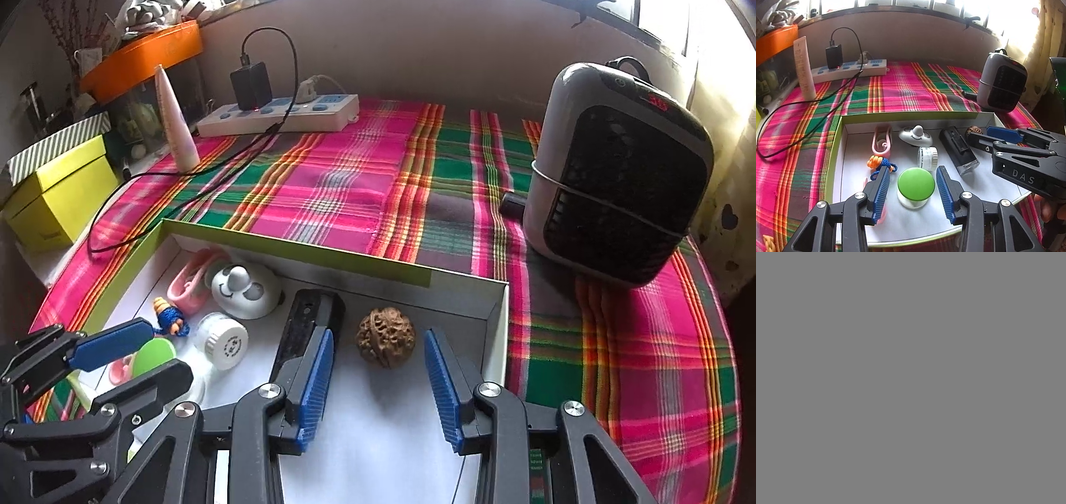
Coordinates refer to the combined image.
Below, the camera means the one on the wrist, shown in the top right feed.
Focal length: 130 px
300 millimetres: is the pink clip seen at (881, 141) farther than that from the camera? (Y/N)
N
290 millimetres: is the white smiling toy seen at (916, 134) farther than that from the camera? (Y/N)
N
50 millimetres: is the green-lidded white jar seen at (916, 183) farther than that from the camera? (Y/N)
Y
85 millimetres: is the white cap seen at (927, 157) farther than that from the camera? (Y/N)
Y
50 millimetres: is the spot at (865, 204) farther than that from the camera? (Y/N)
Y
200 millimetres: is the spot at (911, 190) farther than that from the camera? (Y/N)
N
